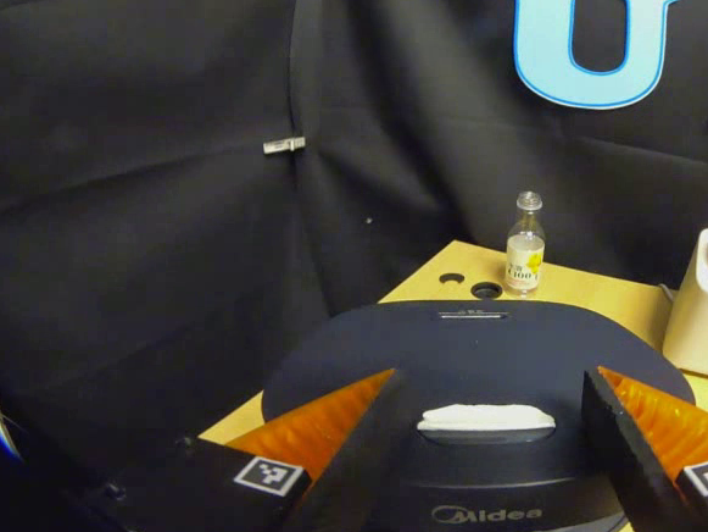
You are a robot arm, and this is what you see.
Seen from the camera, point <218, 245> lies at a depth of 85.3 centimetres.
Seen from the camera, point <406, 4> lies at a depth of 63.5 centimetres.
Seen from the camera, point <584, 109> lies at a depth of 54.0 centimetres.
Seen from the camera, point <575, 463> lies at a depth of 10.5 centimetres.
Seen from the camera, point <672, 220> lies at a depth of 52.6 centimetres.
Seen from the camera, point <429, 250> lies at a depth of 88.4 centimetres.
